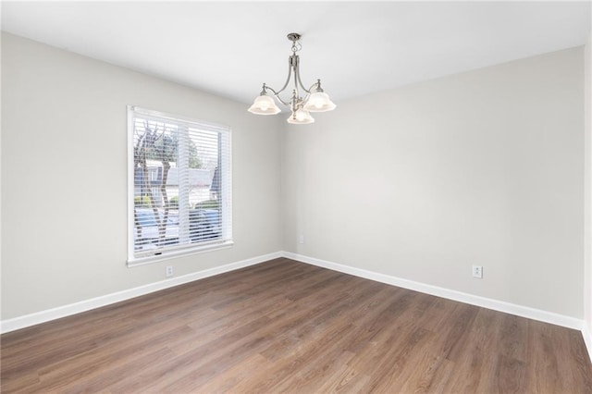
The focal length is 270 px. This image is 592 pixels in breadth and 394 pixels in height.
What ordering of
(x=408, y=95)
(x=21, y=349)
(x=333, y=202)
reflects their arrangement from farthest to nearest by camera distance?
1. (x=333, y=202)
2. (x=408, y=95)
3. (x=21, y=349)

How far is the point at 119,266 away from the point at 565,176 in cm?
462

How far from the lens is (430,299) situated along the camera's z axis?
3.19m

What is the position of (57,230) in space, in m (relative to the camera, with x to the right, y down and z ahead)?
(-2.31, 0.33, 2.65)

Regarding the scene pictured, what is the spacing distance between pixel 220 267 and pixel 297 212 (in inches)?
61.4

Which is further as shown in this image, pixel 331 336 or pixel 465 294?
pixel 465 294

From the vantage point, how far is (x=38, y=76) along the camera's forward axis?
8.31ft

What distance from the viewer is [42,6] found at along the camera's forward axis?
6.68ft

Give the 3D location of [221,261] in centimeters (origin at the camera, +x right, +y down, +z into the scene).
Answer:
(-111, 96, 409)

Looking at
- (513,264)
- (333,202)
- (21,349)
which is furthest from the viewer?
(333,202)

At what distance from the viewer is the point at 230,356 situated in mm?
2086

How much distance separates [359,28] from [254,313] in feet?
9.25

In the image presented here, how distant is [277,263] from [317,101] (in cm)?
317

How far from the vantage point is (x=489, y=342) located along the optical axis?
2.29 metres

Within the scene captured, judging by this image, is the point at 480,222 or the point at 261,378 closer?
the point at 261,378

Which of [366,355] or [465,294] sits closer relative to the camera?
[366,355]

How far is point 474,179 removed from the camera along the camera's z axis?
119 inches

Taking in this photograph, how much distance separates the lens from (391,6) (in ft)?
6.57

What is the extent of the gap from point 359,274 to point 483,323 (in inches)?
63.7

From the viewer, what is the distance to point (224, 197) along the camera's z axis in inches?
165

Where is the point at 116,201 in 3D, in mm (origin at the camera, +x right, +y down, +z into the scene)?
(-1997, 46, 3035)

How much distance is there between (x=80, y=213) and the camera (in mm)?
2793

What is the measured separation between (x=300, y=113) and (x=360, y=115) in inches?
74.2
